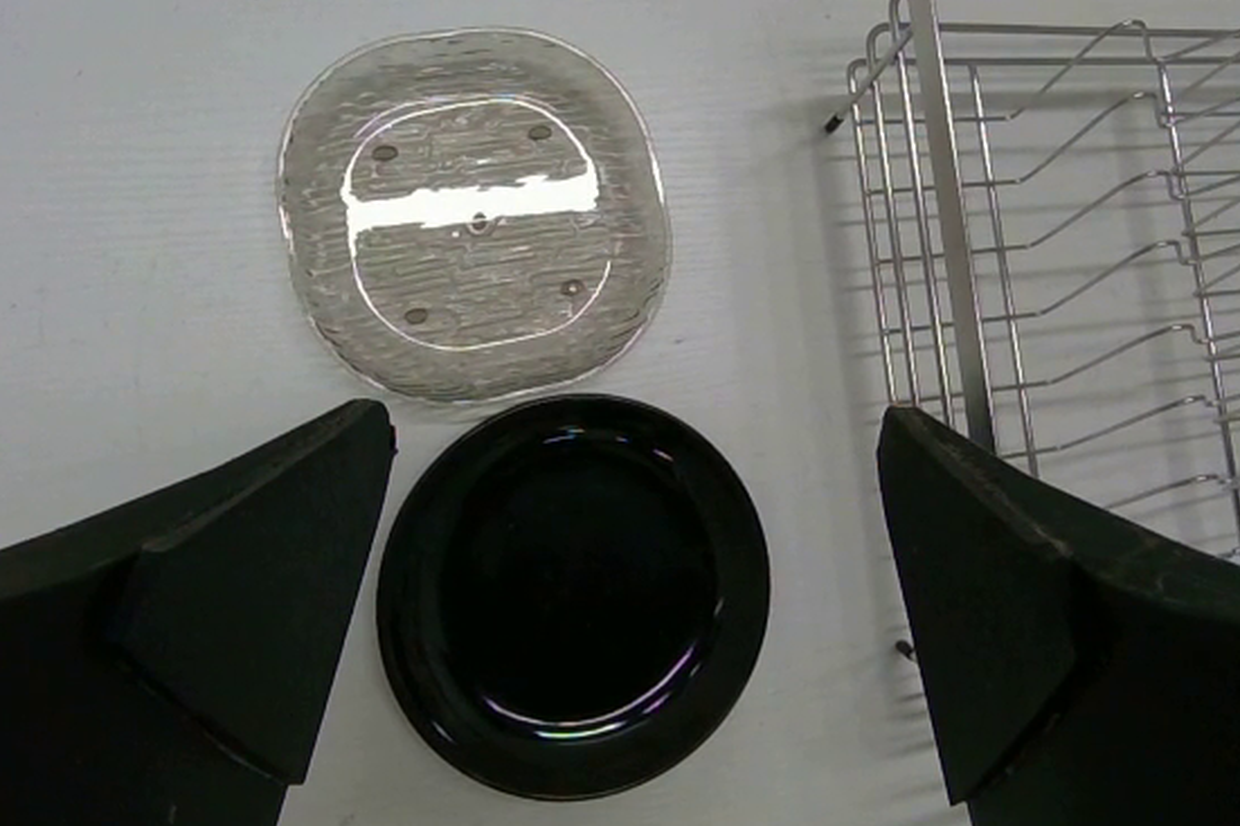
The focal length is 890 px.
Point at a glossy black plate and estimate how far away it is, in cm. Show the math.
Pixel: (574, 588)
Edge pixels: (573, 397), (573, 797)
Size in the image = 797 - 397 = 400 px
Real size ≈ 14.9 cm
Depth = focal length · real size / size in the image = 890 · 14.9 / 400 = 33.2 cm
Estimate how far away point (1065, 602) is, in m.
0.08
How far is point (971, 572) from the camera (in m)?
0.10
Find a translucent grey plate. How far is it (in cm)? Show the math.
Pixel: (475, 214)
Edge pixels: (289, 247), (658, 180)
Size in the image = √((658 - 289)² + (247 - 180)²) = 375 px
Real size ≈ 14.9 cm
Depth = focal length · real size / size in the image = 890 · 14.9 / 375 = 35.4 cm
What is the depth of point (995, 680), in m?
0.10
